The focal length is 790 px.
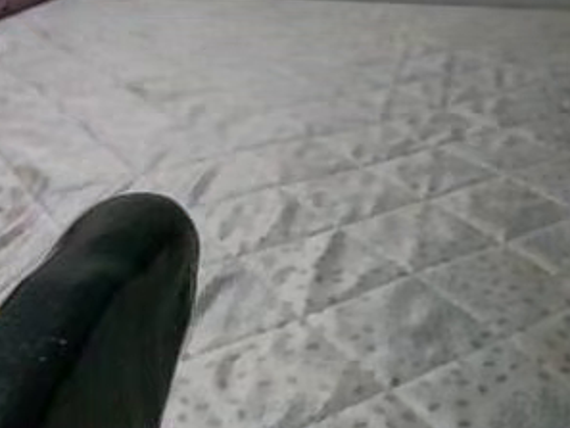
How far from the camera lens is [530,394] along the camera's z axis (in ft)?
1.53

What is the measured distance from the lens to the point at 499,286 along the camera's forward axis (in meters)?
0.57

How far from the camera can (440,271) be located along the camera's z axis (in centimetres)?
59.5

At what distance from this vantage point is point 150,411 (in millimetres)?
91

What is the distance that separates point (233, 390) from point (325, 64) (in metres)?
0.68

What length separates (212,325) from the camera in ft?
1.80

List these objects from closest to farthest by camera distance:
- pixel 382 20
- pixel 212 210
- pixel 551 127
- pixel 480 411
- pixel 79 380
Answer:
pixel 79 380, pixel 480 411, pixel 212 210, pixel 551 127, pixel 382 20

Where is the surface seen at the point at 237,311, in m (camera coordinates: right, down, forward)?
(-0.032, 0.069, 0.560)

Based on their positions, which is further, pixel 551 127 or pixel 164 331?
pixel 551 127

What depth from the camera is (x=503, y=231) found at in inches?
25.41

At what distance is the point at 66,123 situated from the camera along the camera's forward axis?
2.990ft

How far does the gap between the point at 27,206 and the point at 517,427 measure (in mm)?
481

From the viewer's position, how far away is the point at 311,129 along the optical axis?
34.02 inches

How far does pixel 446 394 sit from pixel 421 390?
0.02 meters

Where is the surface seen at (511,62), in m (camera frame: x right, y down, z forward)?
(0.322, -0.216, 1.067)

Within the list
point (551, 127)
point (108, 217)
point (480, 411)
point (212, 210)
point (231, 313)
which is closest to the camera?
point (108, 217)

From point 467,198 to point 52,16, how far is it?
928mm

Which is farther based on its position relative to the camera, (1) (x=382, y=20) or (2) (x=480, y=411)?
(1) (x=382, y=20)

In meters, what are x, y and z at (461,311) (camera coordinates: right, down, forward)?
(0.126, 0.070, 0.544)

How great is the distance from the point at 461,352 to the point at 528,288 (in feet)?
0.32

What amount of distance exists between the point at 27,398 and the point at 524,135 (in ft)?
2.71

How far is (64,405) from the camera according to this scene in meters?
0.07

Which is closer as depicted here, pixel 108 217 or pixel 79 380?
pixel 79 380
